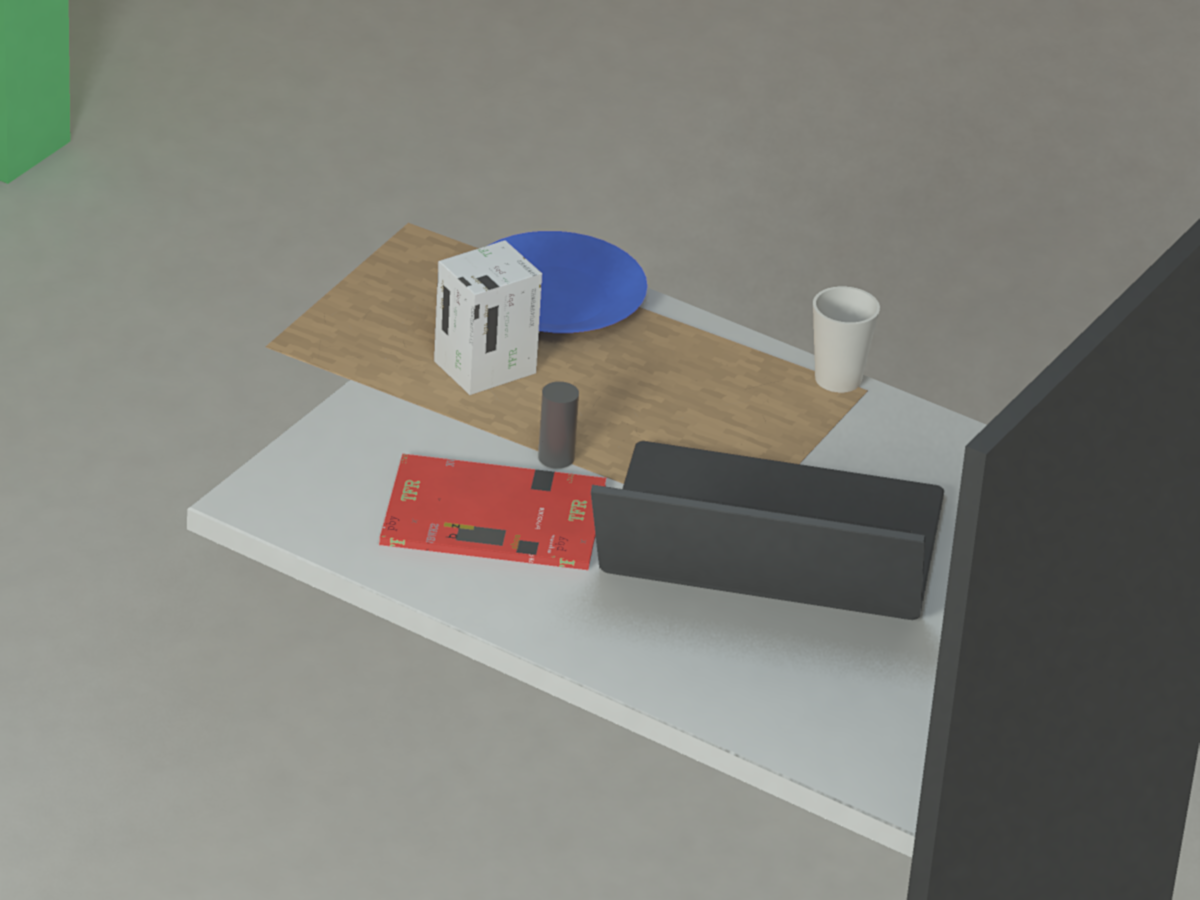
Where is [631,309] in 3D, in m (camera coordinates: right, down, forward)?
(0.032, -0.145, 4.678)

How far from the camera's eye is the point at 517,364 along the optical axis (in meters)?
4.590

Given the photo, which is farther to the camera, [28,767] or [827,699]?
[28,767]

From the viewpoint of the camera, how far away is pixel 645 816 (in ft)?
17.580

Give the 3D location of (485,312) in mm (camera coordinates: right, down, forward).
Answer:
(-114, -137, 4524)

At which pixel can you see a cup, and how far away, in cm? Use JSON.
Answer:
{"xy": [843, 336], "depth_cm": 456.6}

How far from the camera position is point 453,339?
4.569m

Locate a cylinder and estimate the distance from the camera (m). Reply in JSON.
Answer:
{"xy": [558, 424], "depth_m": 4.451}

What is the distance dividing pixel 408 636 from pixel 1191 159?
5.342ft

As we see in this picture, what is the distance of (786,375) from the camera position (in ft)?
15.207

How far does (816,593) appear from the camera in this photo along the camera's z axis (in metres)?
4.301

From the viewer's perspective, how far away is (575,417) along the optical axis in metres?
4.457

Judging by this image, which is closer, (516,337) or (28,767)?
(516,337)

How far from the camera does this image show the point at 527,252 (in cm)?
476.9

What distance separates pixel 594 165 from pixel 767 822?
1.442 meters

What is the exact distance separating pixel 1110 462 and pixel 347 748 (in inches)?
62.51

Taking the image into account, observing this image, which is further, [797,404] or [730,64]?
[730,64]

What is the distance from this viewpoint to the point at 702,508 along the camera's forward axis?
4158 mm

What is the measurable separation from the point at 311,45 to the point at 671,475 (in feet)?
7.893
